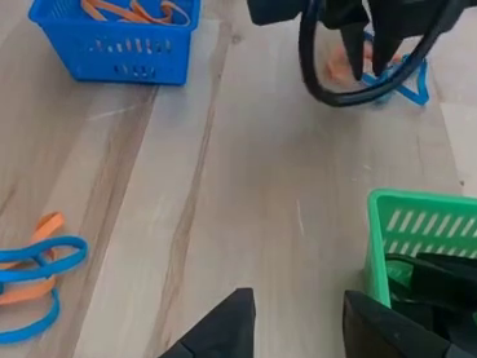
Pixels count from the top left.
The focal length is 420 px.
The green basket near (463,226) sits on which side of the fingers, left or right?
(A) left
(B) right
Answer: (B)
how far in front of the tool tip is the green basket near (463,226), along the approach
(A) 12.2 cm
(B) 25.3 cm
Answer: (A)
Fingertips: closer than 40 cm to the blue basket near (110,51)?
(A) No
(B) Yes
Answer: (B)
